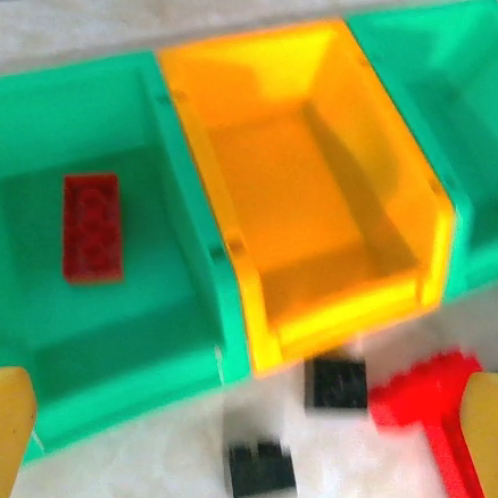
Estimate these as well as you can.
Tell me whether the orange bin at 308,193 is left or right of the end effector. Right
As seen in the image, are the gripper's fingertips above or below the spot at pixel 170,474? Above
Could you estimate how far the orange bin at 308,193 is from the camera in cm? 31.2 centimeters
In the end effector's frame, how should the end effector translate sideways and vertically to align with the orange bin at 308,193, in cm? 4.3 centimeters to the right, 4.2 centimeters down
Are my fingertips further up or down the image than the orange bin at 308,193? Down
